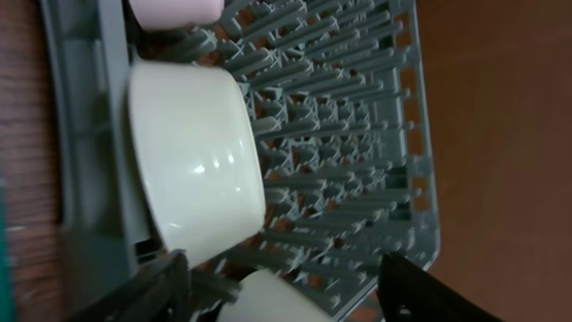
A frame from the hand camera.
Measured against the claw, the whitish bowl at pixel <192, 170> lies left.
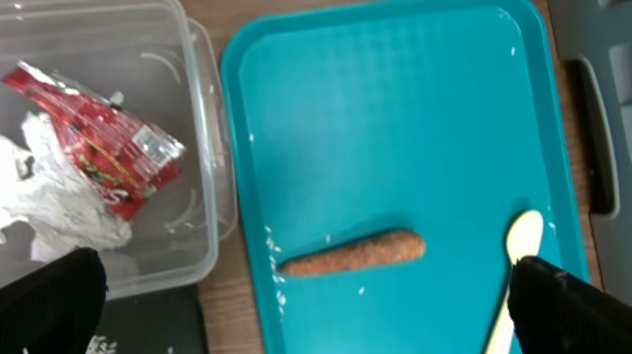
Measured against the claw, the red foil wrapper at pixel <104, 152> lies left.
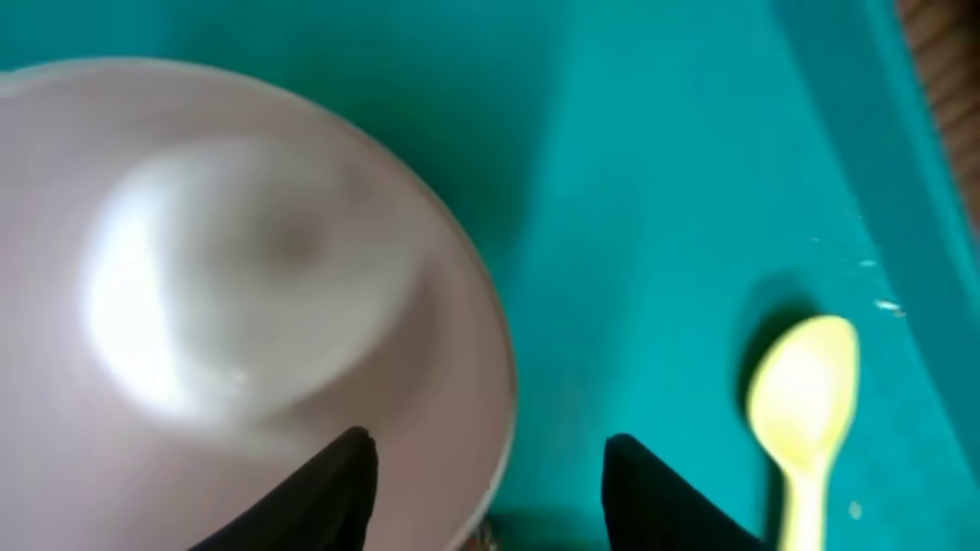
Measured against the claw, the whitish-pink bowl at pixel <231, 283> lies left.
